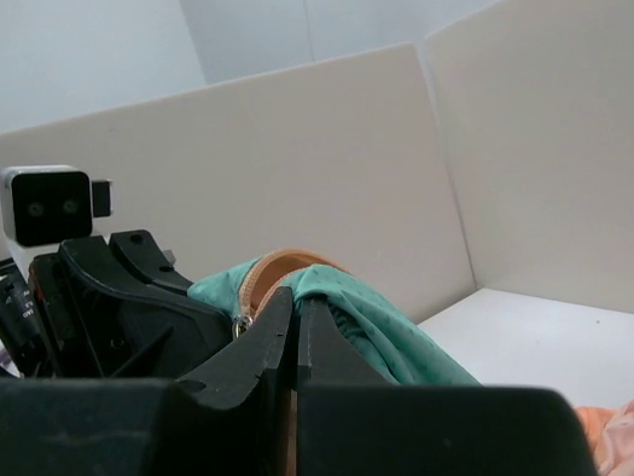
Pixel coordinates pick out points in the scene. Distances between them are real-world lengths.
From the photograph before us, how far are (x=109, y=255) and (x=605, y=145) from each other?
2.371ft

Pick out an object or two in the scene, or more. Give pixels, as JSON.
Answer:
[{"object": "orange tape", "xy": [278, 267]}]

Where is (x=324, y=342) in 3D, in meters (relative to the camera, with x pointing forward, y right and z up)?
(0.097, 0.001, -0.021)

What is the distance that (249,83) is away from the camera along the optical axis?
0.79 meters

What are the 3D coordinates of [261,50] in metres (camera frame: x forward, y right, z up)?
(1.480, -0.174, 0.587)

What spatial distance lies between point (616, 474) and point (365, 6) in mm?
960

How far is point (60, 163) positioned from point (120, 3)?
4.158 feet

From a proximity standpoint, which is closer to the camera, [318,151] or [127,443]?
[127,443]

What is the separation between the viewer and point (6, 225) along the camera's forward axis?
0.862 feet

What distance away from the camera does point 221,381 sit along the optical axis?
0.08 metres

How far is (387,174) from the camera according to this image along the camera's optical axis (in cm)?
93.6

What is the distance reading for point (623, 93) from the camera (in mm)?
655

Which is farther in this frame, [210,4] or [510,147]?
[210,4]

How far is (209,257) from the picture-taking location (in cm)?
77.7

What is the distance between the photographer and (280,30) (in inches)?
53.40

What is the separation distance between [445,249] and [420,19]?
46.7 centimetres

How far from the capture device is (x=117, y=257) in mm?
250

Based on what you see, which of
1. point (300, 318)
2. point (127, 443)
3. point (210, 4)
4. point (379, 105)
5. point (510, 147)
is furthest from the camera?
point (210, 4)
